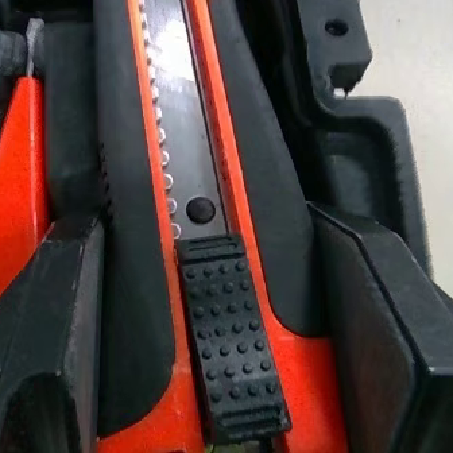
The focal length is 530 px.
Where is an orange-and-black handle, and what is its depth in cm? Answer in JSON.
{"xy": [268, 213], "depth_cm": 9.6}
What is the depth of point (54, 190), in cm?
10.1
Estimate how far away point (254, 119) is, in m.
0.105
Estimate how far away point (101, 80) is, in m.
0.109
